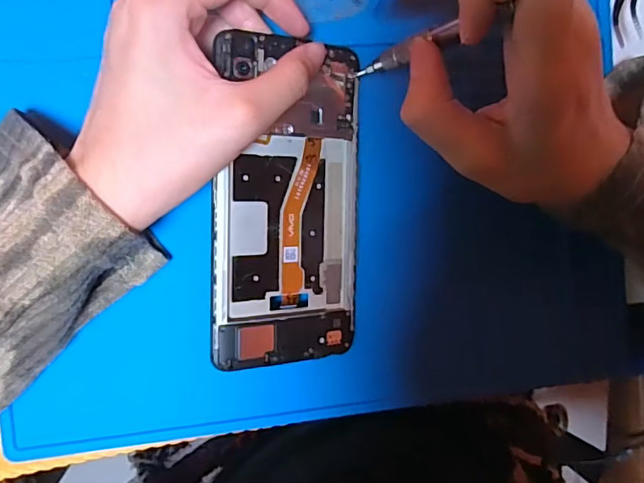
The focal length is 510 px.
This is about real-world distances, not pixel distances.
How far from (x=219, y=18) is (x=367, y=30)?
0.074m

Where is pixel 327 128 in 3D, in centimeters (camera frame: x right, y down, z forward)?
(0.3, -5.5, 24.0)

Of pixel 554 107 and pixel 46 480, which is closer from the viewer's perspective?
pixel 554 107

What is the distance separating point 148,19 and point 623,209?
202mm

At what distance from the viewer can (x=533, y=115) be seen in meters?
0.161

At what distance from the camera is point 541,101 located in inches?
6.17

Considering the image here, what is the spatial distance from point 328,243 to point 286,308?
3.7 centimetres

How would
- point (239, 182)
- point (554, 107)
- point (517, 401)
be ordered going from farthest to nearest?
point (517, 401) > point (239, 182) > point (554, 107)

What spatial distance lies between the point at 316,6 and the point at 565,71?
136mm

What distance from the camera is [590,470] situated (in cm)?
74.0

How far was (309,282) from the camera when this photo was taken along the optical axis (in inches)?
9.79

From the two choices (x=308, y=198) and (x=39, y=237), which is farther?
(x=308, y=198)

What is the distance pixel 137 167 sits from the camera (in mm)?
193

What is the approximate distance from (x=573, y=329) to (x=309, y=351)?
14.8 cm

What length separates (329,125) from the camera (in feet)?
0.786

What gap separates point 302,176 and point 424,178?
0.218 ft

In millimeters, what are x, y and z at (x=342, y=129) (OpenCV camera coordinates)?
(10, -55, 243)

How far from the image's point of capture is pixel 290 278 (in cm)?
24.3

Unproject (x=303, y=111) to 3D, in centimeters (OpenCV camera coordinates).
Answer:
(-0.8, -6.1, 23.3)

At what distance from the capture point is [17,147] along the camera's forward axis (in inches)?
8.26

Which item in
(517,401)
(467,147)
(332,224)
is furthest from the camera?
(517,401)

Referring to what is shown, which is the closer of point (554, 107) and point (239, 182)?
point (554, 107)

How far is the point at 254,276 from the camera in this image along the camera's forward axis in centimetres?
23.6
